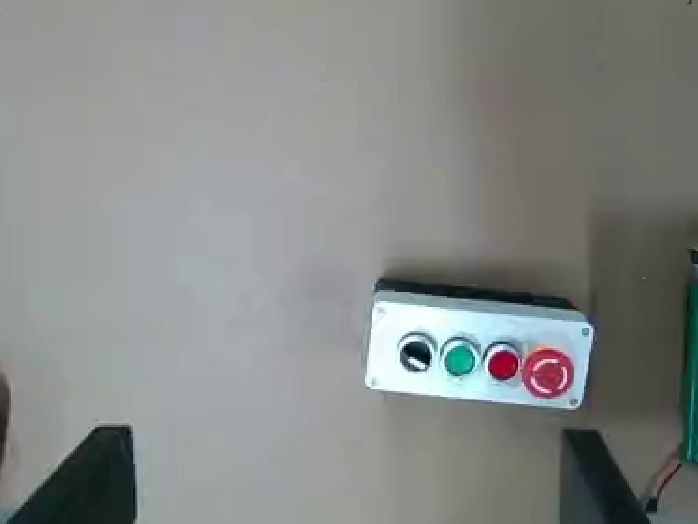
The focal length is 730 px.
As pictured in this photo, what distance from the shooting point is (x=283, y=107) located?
0.587 meters

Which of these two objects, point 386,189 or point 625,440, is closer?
point 386,189

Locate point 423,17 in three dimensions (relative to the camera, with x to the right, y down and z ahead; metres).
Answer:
(0.060, -0.195, 0.564)

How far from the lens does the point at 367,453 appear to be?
0.657 metres

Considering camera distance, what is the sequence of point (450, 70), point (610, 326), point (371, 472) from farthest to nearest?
point (371, 472) → point (610, 326) → point (450, 70)

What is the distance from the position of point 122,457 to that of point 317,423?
0.519m

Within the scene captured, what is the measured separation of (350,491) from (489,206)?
11.15 inches

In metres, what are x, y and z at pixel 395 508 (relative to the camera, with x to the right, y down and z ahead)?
(0.043, 0.220, 0.669)

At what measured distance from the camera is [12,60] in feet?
1.926

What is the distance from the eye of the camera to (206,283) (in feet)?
2.052

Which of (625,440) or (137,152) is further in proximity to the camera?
(625,440)

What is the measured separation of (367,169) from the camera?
1.955 ft

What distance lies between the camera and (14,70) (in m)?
0.589

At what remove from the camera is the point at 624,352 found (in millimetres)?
624

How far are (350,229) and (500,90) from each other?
0.550ft

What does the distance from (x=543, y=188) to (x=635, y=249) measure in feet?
0.314

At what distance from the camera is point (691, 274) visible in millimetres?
556

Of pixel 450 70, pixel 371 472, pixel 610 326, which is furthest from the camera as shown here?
pixel 371 472

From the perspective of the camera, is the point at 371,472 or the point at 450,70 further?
the point at 371,472

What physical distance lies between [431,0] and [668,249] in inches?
11.34

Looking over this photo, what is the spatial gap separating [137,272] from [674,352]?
46.6 cm

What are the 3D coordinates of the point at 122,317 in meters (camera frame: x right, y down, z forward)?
(-0.192, 0.046, 0.636)

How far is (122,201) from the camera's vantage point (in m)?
0.611
